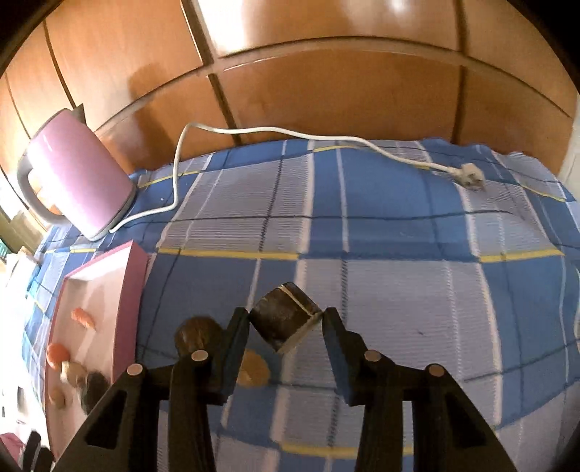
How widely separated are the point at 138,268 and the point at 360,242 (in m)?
0.227

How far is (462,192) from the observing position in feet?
0.544

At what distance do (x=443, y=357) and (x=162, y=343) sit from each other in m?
0.229

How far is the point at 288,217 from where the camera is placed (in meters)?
0.224

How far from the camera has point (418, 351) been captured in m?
0.127

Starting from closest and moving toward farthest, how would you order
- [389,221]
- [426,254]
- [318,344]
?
[318,344] < [426,254] < [389,221]

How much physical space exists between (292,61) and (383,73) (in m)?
0.129

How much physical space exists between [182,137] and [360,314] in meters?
0.277

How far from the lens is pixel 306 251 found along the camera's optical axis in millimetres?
196

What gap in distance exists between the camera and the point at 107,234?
29.6 centimetres

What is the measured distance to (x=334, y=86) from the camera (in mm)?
247

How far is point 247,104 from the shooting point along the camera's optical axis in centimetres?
29.0

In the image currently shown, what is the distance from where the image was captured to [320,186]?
24.0cm

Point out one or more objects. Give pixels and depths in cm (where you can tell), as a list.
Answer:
- pink kettle (78, 174)
- checked cloth (399, 291): 15.7 cm

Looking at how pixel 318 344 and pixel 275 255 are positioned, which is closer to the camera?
pixel 318 344

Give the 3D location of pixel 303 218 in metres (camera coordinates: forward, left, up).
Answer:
(0.219, -0.019, 0.034)

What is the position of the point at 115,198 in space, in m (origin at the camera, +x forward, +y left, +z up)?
(0.288, 0.284, 0.092)

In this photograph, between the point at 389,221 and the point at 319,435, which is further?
the point at 389,221
